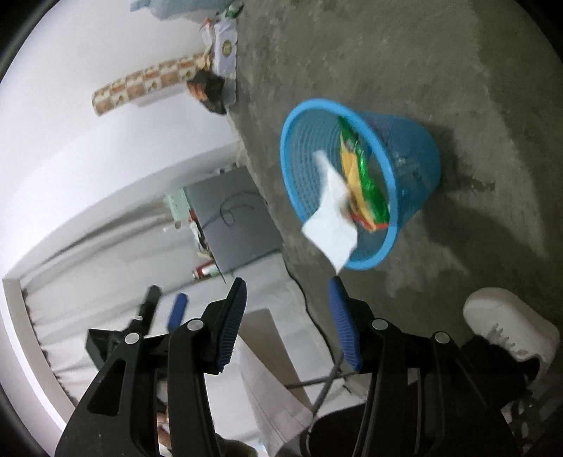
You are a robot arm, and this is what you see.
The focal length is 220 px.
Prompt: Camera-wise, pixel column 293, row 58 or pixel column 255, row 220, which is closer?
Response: Pixel column 293, row 58

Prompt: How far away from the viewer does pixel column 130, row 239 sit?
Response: 1.24 meters

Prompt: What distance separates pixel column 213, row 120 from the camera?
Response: 1.21 meters

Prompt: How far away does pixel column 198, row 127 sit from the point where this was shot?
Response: 1.17 meters

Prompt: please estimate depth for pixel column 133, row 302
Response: 1.13 meters

